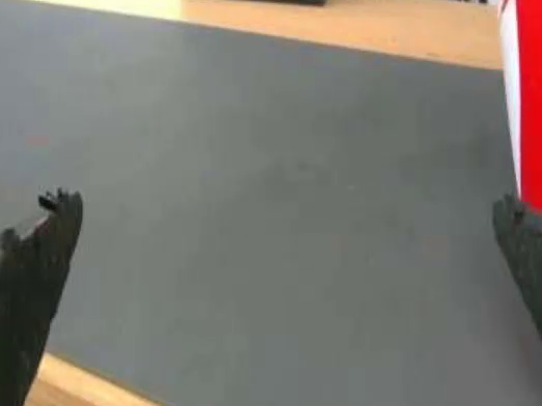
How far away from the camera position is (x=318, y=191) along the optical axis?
31.9 cm

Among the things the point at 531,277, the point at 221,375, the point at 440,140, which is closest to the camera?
the point at 531,277

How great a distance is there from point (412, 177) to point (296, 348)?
0.15 metres

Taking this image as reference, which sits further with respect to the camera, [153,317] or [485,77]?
[485,77]

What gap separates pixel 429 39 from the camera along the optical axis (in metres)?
0.57

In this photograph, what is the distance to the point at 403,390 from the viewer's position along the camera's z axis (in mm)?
205

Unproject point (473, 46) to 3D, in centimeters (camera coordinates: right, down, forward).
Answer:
(22.0, -12.8, 56.0)

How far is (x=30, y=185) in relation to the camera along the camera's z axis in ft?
1.04

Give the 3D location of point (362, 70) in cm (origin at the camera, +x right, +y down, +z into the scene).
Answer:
(8.6, -9.3, 48.0)

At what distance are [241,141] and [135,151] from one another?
7.6 centimetres

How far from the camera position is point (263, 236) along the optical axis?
0.922 ft

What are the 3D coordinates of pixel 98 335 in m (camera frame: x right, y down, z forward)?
(-0.076, 0.044, 0.222)

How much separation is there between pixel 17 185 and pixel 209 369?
18.3 cm

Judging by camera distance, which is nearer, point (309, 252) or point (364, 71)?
point (309, 252)

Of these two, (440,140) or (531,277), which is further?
(440,140)

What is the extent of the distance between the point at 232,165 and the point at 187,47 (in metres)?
0.22

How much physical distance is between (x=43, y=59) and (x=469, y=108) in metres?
0.40

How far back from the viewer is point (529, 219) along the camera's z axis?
0.12 meters

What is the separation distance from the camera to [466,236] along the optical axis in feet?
0.94

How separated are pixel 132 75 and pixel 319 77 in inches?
6.79

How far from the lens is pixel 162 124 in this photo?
1.262ft

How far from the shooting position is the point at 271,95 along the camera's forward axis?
0.43m

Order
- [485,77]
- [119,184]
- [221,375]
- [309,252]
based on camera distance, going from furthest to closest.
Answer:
[485,77], [119,184], [309,252], [221,375]
